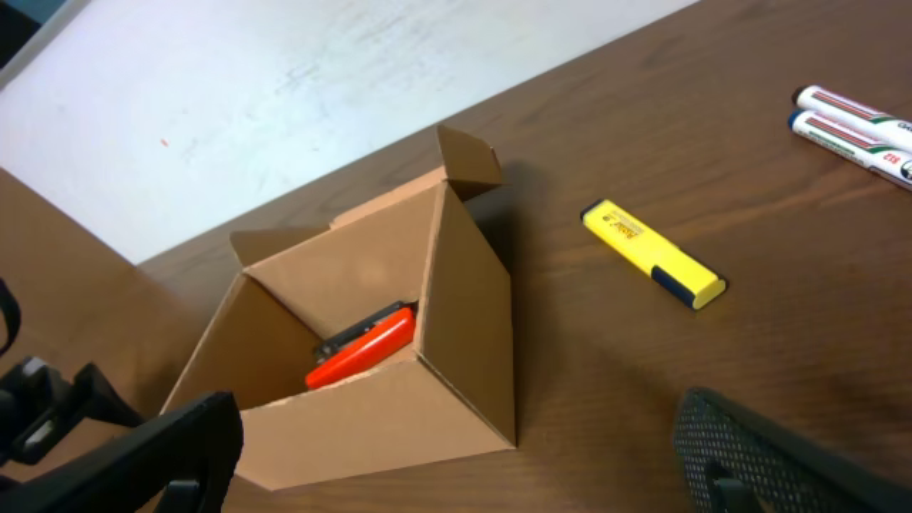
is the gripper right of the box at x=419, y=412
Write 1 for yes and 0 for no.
1

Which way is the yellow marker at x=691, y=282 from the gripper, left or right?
Right

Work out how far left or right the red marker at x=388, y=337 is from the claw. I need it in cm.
4.9 cm to the left

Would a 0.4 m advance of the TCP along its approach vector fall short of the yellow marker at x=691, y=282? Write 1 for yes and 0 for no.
0

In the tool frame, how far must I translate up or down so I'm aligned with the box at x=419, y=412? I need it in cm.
9.7 cm down

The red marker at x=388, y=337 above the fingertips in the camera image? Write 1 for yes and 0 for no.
1

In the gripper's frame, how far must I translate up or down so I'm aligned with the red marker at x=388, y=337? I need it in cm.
12.9 cm down

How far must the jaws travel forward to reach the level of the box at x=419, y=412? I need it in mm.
106 mm

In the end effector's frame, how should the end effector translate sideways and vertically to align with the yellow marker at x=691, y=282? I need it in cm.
12.9 cm to the right / 4.6 cm down

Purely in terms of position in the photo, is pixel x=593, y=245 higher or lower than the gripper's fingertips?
Higher

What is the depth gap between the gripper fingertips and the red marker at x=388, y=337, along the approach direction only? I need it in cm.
21.8 cm

